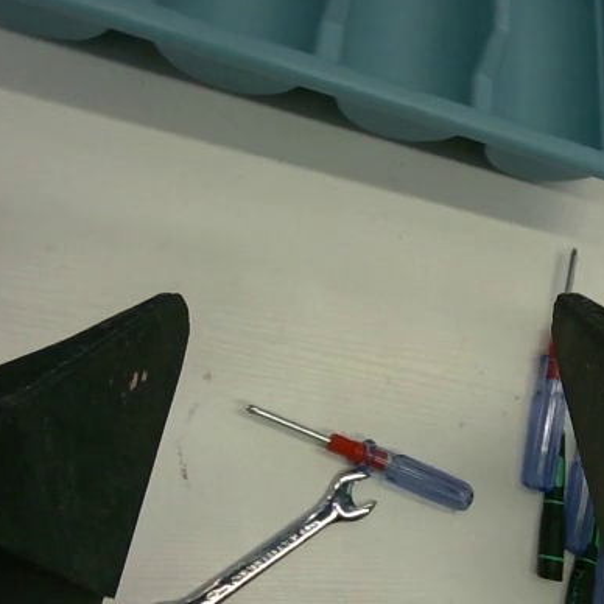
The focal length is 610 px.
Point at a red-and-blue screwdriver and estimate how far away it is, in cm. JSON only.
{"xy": [407, 472], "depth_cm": 37.9}
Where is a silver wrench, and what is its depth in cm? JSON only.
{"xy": [337, 506], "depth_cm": 36.6}
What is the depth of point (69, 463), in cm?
9.6
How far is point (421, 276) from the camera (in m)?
0.44
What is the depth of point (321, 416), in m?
0.38
